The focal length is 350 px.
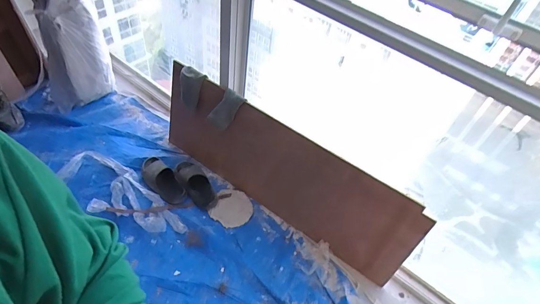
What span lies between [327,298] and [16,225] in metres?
1.340

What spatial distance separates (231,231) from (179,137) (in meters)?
0.564

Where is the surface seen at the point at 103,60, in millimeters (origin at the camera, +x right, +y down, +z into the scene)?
(-894, -494, 1888)

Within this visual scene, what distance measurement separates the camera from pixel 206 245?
1466 millimetres

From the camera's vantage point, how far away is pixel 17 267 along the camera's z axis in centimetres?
21.7

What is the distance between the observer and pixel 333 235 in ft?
4.781

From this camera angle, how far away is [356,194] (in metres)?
1.280

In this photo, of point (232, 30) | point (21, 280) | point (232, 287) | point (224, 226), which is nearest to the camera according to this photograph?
point (21, 280)

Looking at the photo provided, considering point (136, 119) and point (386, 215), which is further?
point (136, 119)

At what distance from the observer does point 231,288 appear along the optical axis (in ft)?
4.522

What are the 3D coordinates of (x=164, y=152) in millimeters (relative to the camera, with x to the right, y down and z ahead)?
(-543, 1, 1815)

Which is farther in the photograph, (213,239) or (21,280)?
(213,239)

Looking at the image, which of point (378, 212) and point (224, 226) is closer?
point (378, 212)

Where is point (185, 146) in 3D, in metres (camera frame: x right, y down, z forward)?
(-0.429, -0.030, 1.780)

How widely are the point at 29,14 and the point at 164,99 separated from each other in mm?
727

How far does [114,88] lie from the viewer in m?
2.044

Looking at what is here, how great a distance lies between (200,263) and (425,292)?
90.9 centimetres

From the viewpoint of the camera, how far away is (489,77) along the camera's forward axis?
886 millimetres

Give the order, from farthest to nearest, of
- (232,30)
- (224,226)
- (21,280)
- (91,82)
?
(91,82), (224,226), (232,30), (21,280)

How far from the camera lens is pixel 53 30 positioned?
1.589 metres

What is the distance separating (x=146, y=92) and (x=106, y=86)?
0.223 meters

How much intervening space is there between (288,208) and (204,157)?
1.629ft

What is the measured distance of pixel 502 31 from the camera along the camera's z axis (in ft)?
2.928
